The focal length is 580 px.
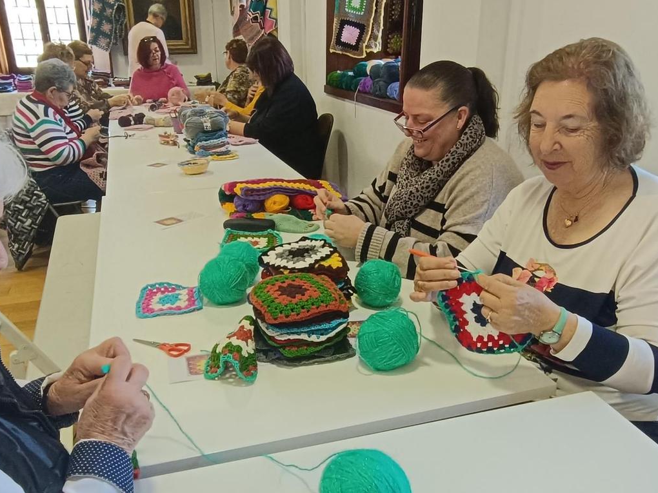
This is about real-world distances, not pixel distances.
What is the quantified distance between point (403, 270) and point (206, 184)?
123 centimetres

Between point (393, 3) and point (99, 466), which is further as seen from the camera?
point (393, 3)

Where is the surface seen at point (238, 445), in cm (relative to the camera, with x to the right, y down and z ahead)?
(-15, 33, 95)

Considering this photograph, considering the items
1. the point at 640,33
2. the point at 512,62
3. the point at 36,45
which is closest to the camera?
the point at 640,33

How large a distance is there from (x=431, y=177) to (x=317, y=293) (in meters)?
0.77

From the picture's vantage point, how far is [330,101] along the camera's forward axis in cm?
433

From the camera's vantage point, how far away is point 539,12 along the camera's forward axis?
7.38 feet

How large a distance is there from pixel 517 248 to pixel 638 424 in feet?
1.58

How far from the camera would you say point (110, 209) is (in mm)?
2260

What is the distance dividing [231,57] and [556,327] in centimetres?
419

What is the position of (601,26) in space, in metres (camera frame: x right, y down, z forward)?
(0.89, -0.71, 1.96)

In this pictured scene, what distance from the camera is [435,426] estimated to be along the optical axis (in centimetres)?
100

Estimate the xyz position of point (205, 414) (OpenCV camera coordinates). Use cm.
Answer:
(-23, 31, 104)

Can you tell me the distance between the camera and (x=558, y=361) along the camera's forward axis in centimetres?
124

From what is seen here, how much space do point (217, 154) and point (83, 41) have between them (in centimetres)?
527

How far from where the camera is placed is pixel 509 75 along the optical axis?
7.97 feet

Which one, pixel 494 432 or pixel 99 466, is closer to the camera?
pixel 99 466

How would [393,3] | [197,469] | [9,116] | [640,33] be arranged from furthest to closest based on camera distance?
[9,116]
[393,3]
[640,33]
[197,469]

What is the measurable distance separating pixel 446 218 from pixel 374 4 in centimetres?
212

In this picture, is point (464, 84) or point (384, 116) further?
point (384, 116)

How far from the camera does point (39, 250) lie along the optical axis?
3.80m

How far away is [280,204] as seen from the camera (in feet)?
6.91

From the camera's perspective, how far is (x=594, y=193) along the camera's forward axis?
4.39ft
